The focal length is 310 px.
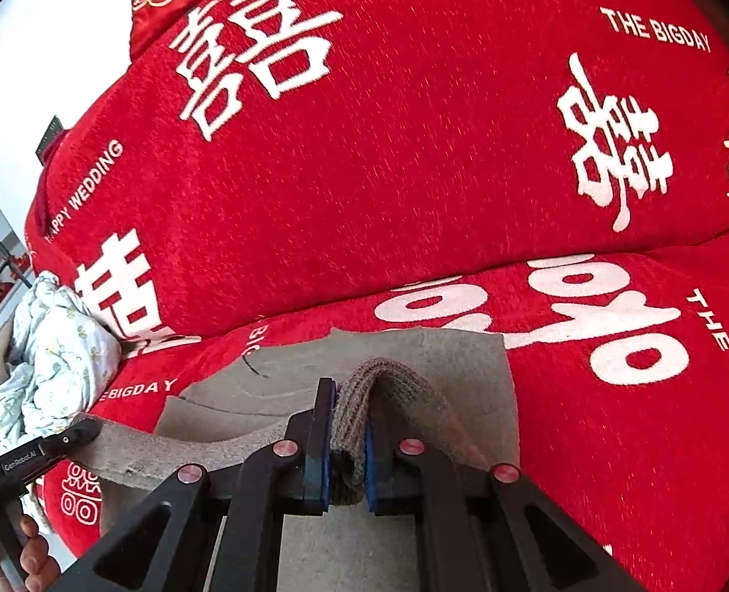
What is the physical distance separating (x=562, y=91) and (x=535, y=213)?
0.152 m

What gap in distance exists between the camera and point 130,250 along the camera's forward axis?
0.462 metres

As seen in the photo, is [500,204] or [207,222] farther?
[207,222]

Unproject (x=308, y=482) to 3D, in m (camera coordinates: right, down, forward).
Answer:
(-0.013, 0.047, 0.067)

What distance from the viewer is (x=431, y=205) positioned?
1.047 ft

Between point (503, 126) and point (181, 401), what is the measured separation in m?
0.529

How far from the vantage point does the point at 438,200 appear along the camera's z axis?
1.032 ft

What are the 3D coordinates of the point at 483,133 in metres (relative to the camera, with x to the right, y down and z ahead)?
(0.125, -0.168, 0.273)

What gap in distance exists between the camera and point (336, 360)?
336 mm

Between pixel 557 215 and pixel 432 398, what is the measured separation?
0.285 metres

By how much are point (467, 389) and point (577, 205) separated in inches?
9.57

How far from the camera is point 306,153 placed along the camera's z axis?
31.7cm

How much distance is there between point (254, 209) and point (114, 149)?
355 mm

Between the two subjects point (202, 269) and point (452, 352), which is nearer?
point (452, 352)

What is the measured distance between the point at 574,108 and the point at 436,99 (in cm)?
16.2

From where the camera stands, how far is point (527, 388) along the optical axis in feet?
0.764

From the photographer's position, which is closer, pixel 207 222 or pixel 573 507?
pixel 573 507

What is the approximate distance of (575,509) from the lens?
0.137 m

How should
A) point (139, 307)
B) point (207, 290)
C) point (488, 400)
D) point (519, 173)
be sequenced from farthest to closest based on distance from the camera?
point (139, 307) > point (207, 290) > point (519, 173) > point (488, 400)

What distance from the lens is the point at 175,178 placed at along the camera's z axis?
0.381 m

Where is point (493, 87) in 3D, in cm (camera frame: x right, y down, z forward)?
(13.8, -21.8, 25.0)

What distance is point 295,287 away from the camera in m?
0.413

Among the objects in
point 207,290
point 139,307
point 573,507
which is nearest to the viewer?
point 573,507
